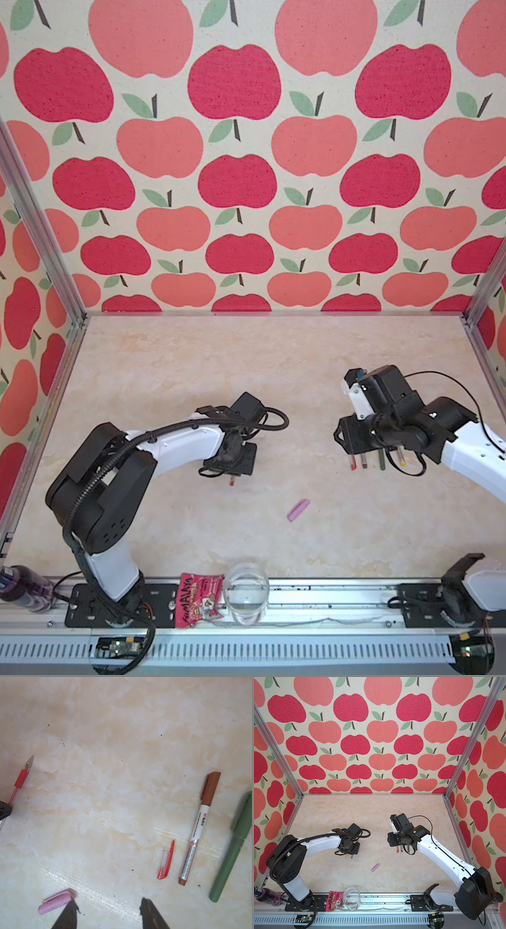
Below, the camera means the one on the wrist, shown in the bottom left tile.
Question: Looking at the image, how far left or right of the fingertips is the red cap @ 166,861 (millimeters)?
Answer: right 81 mm

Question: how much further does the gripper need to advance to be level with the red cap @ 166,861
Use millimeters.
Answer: ~113 mm

